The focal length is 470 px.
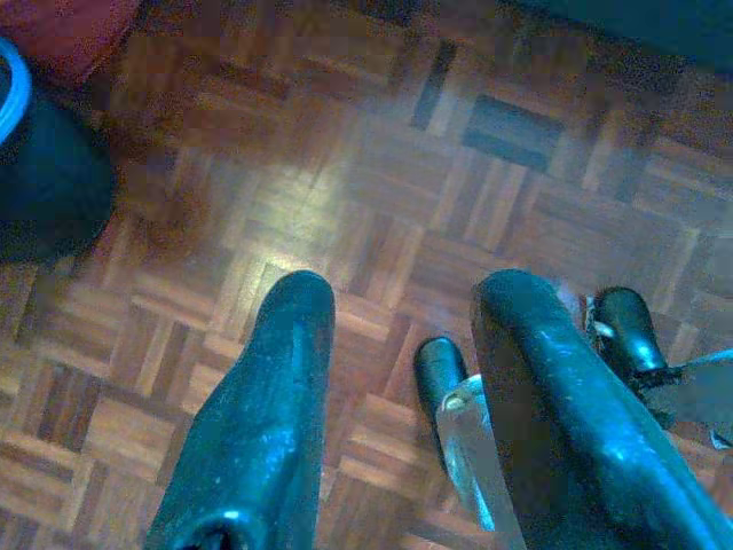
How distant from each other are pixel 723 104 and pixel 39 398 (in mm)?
1052

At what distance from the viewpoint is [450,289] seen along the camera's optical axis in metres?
0.643

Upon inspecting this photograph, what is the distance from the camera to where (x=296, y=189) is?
0.647 m

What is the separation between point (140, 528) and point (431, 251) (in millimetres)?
600

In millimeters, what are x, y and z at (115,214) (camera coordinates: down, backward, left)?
(-86, -660, 364)

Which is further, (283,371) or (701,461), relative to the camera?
(701,461)

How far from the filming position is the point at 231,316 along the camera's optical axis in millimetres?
663

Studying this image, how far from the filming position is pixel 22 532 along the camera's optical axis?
0.697 m

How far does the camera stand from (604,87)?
618 mm

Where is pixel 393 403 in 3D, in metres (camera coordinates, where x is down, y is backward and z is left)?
(0.184, -0.654, -0.036)

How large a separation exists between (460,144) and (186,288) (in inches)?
17.24

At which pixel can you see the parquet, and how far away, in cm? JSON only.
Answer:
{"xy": [378, 159], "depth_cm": 63.8}

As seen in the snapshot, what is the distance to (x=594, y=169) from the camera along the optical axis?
2.054ft

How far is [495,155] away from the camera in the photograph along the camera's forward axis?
63.0 centimetres

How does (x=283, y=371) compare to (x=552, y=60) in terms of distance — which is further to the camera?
(x=552, y=60)

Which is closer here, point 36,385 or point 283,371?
point 283,371

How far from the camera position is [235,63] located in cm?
64.1

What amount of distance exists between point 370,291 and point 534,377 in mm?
582
